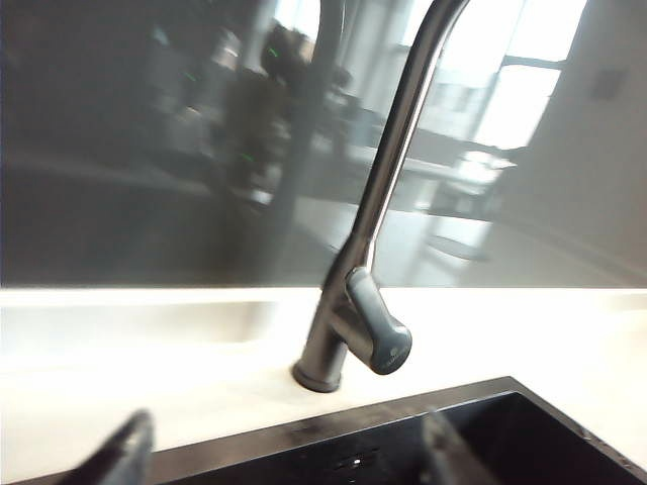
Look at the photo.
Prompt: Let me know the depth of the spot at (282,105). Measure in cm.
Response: 39.7 centimetres

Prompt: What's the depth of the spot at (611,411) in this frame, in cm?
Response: 54.1 centimetres

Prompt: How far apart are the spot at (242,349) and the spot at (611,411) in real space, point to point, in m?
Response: 0.437 metres

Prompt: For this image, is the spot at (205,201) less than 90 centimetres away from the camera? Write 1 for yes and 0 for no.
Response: 1

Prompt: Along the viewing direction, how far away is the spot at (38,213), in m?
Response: 0.320 metres

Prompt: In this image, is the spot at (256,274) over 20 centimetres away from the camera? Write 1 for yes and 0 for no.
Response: 1

